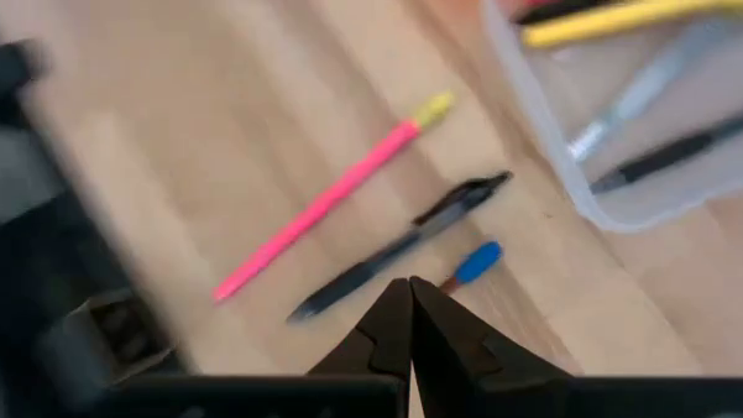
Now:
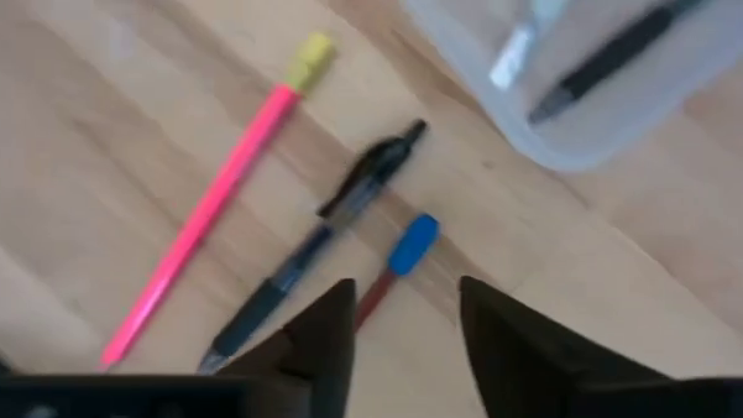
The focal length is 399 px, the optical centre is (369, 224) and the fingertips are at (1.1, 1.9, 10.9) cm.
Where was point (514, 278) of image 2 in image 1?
[552, 307]
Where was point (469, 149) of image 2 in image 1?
[536, 200]
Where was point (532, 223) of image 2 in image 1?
[574, 268]
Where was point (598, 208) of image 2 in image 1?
[629, 269]
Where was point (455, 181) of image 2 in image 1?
[521, 222]
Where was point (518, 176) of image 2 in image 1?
[572, 229]
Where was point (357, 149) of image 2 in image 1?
[452, 182]
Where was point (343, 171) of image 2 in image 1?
[437, 195]
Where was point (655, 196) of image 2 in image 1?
[676, 269]
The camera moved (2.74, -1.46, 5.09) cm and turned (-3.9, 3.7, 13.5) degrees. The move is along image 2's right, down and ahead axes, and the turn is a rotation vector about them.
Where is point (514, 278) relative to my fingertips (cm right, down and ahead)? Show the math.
Same point in image 1: (552, 307)
Lens distortion: small
Corrected for the turn = (552, 307) rotated by (3.9, -3.7, -13.5) degrees = (531, 237)
Disparity in y = 237 - 278 = -41 px
Pixels from centre = 237 - 224 = 13 px
Depth = (focal length * move down - pixels from centre * move ahead) / disparity = (399 * (-1.46) - 13 * 5.09) / (-41) = (-582.54 - 66.17) / (-41) = -648.71 / (-41) = 15.8 cm
Right of the camera = (x - centre x) * depth / focal length = (514 - 369) * 15.8 / 399 = 5.7 cm
Down from the camera = (y - centre y) * depth / focal length = (278 - 224) * 15.8 / 399 = 2.1 cm
Offset = (right, down, depth) - fingertips = (5.7, 2.1, 15.8) - (1.1, 1.9, 10.9) = (4.6, 0.2, 4.9) cm
Is that point where the fingertips would close? no
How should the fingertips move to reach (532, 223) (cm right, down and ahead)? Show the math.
Same point in image 1: (574, 268)
Lens distortion: small
Corrected for the turn = (574, 268) rotated by (3.9, -3.7, -13.5) degrees = (544, 196)
Disparity in y = 196 - 223 = -27 px
Pixels from centre = 196 - 224 = -28 px
Depth = (focal length * move down - pixels from centre * move ahead) / disparity = (399 * (-1.46) - (-28) * 5.09) / (-27) = (-582.54 - (-142.52)) / (-27) = -440.02 / (-27) = 16.3 cm
Right of the camera = (x - centre x) * depth / focal length = (532 - 369) * 16.3 / 399 = 6.7 cm
Down from the camera = (y - centre y) * depth / focal length = (223 - 224) * 16.3 / 399 = 0.0 cm
Offset = (right, down, depth) - fingertips = (6.7, 0.0, 16.3) - (1.1, 1.9, 10.9) = (5.6, -1.9, 5.4) cm
Is that point where the fingertips would close? no
